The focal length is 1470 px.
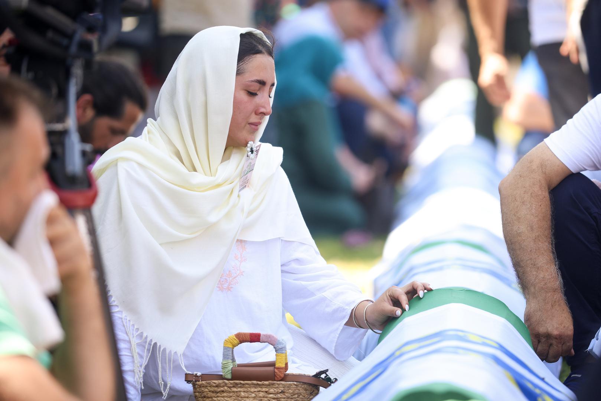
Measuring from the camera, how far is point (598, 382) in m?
2.98

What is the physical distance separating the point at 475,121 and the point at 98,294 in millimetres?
9558

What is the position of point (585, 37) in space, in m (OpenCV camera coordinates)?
(1.30, -0.74, 6.68)

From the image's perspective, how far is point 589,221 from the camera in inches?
181

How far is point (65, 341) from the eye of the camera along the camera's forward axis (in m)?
2.60

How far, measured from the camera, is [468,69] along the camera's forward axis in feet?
55.5

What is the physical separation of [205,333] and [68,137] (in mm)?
1600

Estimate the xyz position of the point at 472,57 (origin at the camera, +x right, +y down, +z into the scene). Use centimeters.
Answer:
(145, -121, 1240)

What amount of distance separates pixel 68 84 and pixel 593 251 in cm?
203

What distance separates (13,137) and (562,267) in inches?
100

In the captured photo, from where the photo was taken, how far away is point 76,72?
325 cm

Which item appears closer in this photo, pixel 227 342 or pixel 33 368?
pixel 33 368

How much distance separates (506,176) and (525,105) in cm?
528

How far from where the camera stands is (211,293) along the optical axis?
175 inches

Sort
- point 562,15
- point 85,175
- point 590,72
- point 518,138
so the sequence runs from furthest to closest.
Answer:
point 518,138 > point 562,15 > point 590,72 > point 85,175

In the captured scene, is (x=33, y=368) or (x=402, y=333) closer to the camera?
(x=33, y=368)

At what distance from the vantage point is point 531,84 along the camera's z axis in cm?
1012

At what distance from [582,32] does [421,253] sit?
138cm

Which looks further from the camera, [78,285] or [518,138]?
[518,138]

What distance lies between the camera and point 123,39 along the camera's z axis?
9.62 m

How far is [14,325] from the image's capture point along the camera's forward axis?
94.3 inches

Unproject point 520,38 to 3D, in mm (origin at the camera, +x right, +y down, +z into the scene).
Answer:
(1738, -1282, 11602)

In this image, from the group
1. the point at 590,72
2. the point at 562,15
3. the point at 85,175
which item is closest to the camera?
the point at 85,175
